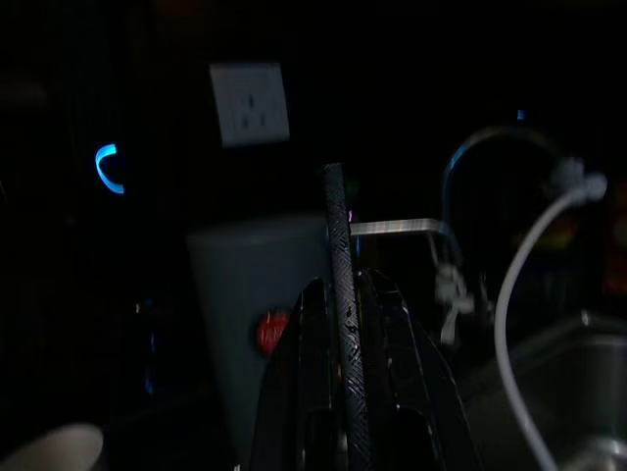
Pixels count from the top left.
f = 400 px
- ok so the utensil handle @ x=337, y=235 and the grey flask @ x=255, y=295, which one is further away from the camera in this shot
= grey flask
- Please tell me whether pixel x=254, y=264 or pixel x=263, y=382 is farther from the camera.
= pixel x=254, y=264
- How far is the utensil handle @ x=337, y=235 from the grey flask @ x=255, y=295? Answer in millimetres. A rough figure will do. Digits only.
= 194
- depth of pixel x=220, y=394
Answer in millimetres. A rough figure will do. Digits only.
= 337
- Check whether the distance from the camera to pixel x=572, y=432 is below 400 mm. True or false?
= False.
